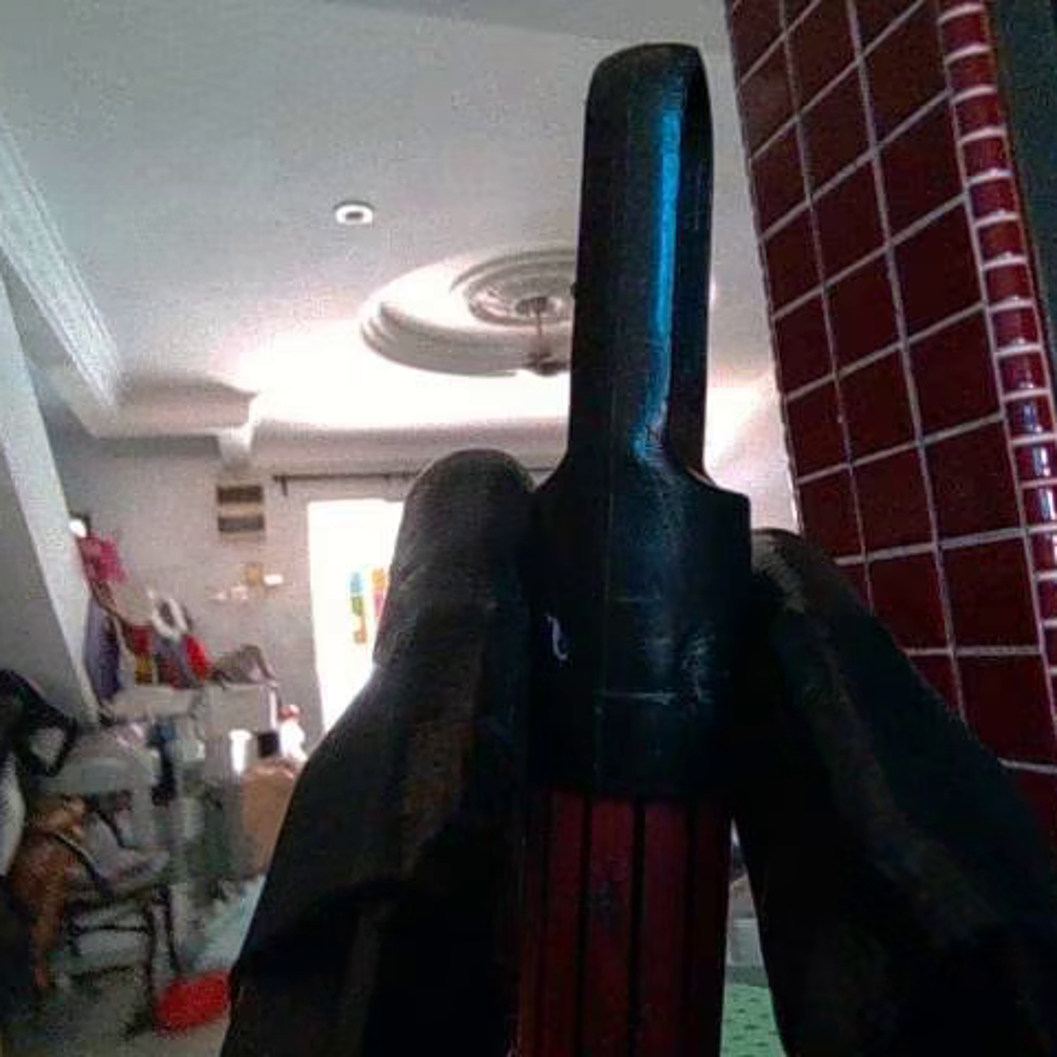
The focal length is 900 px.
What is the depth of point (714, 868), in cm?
8.0
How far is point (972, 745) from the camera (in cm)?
6.4
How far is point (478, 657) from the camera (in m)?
0.064
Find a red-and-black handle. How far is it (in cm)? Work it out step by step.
Location: (637, 540)
Edge pixels: (534, 549), (747, 555)
Size in pixels = sqrt((747 - 534)^2 + (555 - 549)^2) = 213 px
True size ≈ 1.9 cm
Depth = focal length * true size / size in pixels = 900 * 1.9 / 213 = 8.0 cm
